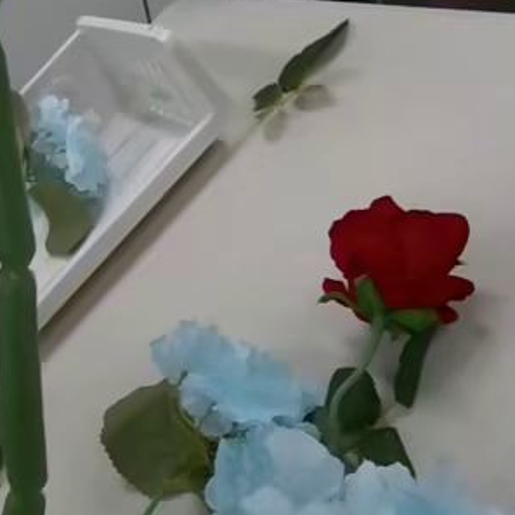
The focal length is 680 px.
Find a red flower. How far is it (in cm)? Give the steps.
Position in the image: (406, 259)
Edge pixels: (331, 241), (451, 268)
Apparent span = sqrt((451 - 331)^2 + (268 - 241)^2) = 123 px
Physical span: about 7.1 cm
Distance from the camera = focal length * physical span / apparent span = 680 * 7.1 / 123 = 39.3 cm
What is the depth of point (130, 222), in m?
0.673
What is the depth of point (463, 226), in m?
0.395
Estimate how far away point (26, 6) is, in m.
2.169
